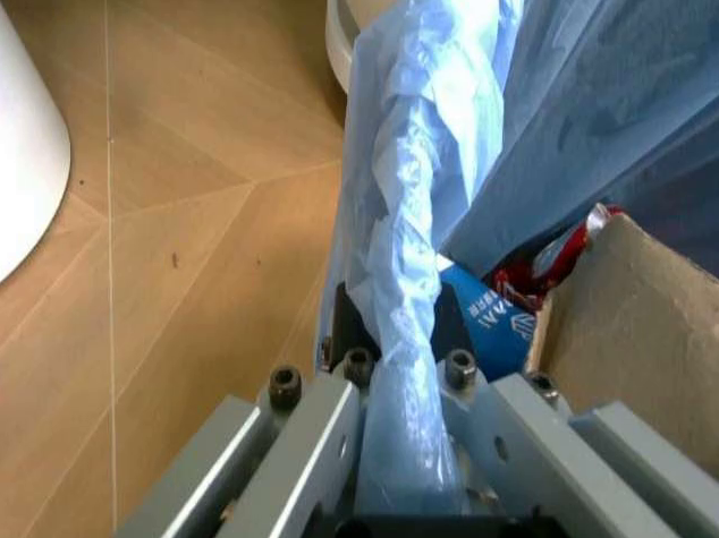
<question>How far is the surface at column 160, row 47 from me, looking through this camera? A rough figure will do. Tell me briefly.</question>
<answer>Somewhere near 644 millimeters.</answer>
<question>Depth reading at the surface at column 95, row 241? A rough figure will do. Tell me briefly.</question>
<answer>Close to 489 millimeters.</answer>
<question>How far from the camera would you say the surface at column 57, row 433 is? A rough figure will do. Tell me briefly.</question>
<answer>I'd estimate 403 millimeters.</answer>
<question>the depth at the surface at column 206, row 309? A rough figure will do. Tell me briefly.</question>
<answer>Somewhere near 471 millimeters.</answer>
